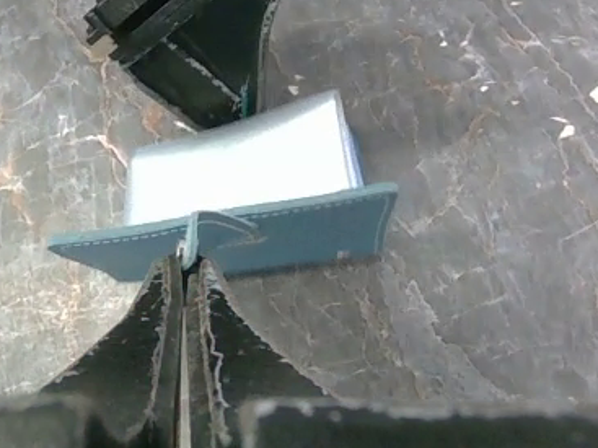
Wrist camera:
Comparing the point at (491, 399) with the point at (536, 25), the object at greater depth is the point at (536, 25).
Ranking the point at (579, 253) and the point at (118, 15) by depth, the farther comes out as the point at (579, 253).
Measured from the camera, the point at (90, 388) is 7.8 cm away.
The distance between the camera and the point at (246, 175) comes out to 29.1 cm.
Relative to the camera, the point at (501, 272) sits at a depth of 32.2 cm.
